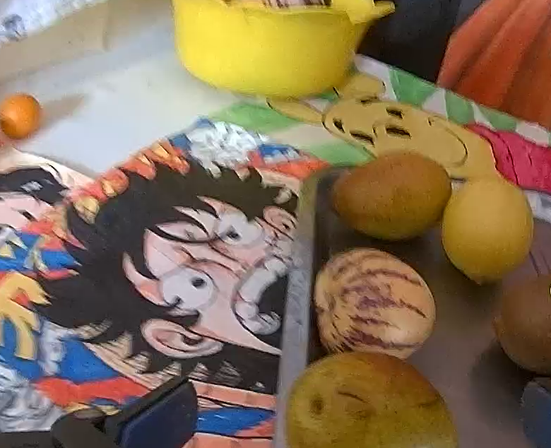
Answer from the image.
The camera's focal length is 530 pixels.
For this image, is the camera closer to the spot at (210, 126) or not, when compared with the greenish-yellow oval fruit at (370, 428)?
No.

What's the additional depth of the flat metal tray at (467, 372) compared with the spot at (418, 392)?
Approximately 8.0 cm.

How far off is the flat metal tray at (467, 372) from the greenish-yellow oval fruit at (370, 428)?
Roughly 11.0 cm in a straight line.

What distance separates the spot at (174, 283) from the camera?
26.3 cm from the camera.

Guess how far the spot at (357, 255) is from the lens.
Roughly 22.4 cm from the viewpoint.

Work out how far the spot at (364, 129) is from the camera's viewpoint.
Roughly 46.5 cm from the viewpoint.

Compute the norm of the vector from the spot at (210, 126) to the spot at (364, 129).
~14.1 cm

